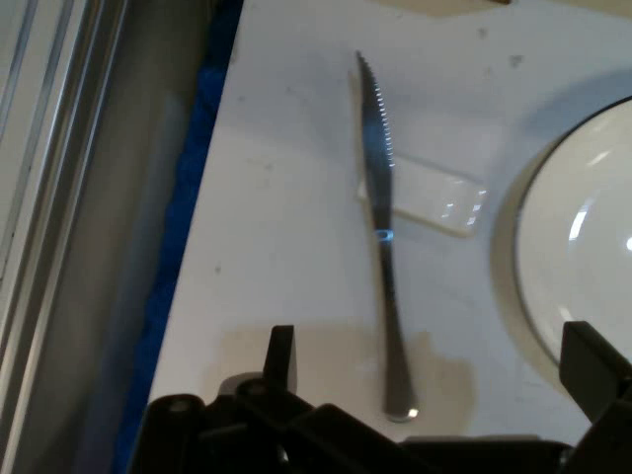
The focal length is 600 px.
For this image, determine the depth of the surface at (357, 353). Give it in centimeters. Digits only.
37.1
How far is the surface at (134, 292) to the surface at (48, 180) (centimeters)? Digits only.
26.7
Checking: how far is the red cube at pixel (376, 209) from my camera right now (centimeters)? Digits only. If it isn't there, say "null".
null
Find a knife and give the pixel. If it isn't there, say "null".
(383, 226)
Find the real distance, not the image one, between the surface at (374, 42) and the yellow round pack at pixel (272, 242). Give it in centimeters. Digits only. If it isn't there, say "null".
null
